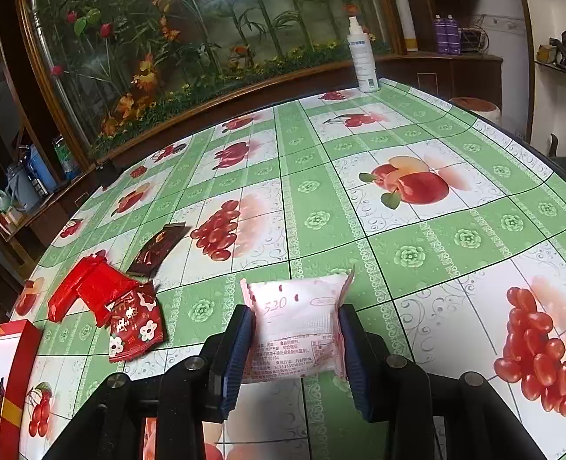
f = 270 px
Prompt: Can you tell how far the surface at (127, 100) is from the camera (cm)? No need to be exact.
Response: 108 centimeters

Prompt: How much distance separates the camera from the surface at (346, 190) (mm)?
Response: 245 millimeters

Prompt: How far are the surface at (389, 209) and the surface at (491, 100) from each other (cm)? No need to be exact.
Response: 148 centimeters

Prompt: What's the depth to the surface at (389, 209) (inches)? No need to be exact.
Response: 8 inches

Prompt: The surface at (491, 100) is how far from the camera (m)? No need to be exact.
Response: 1.00 meters

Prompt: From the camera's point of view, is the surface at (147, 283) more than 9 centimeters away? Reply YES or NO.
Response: YES

